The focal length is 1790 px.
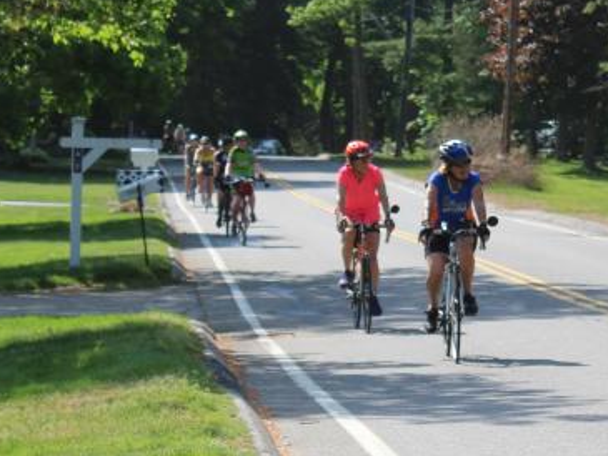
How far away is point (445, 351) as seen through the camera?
16087 mm

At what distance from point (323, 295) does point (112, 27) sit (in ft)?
17.5

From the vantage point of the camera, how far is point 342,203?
18549 millimetres

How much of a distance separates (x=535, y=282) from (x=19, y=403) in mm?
11357

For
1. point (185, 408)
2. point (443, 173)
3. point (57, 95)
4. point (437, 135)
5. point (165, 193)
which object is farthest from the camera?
point (437, 135)

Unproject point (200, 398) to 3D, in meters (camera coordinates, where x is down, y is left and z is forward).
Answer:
(1.18, 0.71, 12.53)

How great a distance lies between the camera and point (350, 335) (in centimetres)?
1839

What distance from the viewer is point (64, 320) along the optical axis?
813 inches

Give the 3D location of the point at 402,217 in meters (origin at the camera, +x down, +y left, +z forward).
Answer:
(-0.24, -2.15, 39.17)

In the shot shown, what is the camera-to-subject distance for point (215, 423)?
1131cm

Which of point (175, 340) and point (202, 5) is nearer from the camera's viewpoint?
point (175, 340)

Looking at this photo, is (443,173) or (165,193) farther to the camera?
(165,193)

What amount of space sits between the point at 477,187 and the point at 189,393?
171 inches

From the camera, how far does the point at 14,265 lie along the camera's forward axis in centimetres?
2949

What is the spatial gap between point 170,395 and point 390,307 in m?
9.02

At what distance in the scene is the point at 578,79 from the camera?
61.2 metres

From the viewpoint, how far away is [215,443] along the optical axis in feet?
34.2

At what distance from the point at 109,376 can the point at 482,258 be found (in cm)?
1392

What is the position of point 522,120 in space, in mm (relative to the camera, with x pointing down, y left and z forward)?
(-4216, -8545, 69805)

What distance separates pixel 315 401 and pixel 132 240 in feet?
72.0

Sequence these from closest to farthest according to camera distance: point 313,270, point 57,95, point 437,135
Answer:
point 313,270, point 57,95, point 437,135

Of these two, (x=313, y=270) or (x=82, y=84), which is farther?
(x=82, y=84)

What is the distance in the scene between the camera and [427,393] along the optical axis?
1346 centimetres
